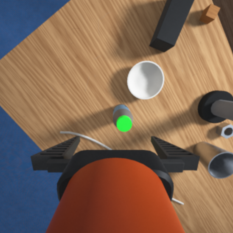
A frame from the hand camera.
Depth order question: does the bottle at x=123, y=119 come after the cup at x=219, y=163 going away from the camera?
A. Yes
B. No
B. No
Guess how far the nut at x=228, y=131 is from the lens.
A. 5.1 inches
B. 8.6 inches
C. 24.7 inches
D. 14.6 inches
D. 14.6 inches
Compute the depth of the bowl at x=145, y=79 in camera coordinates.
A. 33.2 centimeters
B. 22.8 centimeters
A. 33.2 centimeters
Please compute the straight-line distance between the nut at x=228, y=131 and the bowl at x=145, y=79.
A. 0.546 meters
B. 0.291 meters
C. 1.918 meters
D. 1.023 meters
B. 0.291 meters
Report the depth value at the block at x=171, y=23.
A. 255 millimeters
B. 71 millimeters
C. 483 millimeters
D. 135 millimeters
A. 255 millimeters
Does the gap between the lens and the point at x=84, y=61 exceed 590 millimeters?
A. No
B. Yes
A. No
